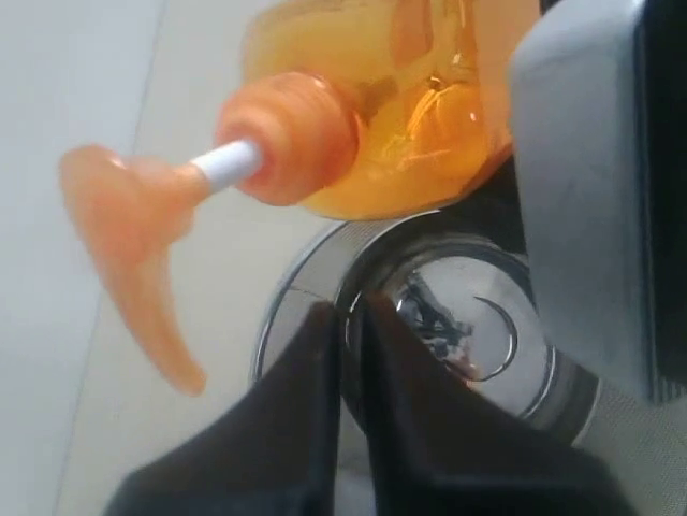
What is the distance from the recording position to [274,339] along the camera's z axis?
0.318 m

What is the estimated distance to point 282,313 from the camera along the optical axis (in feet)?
1.047

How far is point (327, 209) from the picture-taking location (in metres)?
0.163

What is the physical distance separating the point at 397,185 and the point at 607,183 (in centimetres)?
8.7

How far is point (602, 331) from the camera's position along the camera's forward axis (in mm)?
87

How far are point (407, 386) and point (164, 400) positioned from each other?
0.396 m

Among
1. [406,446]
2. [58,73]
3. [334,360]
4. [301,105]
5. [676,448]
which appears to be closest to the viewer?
[406,446]

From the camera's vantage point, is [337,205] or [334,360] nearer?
[334,360]

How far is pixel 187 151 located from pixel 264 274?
14.2cm

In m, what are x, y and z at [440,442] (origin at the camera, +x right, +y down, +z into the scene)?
(0.012, 0.026, 0.066)

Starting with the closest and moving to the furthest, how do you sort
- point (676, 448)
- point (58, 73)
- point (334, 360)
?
point (334, 360) < point (676, 448) < point (58, 73)

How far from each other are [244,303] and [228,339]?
31 mm

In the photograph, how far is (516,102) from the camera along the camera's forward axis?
8.4 centimetres

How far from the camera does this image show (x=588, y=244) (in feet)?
0.271

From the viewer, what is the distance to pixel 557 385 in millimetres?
271

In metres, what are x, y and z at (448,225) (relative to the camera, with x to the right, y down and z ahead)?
(0.059, -0.005, 0.292)

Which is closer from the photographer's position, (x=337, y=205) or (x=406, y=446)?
(x=406, y=446)

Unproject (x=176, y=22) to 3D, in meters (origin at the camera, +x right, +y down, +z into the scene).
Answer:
(-0.151, -0.195, 0.490)

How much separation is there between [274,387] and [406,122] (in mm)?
98

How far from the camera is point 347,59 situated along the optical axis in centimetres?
14.6

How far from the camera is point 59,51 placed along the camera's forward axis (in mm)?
391

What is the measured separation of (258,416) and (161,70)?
483mm

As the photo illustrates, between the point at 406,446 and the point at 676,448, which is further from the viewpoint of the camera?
the point at 676,448
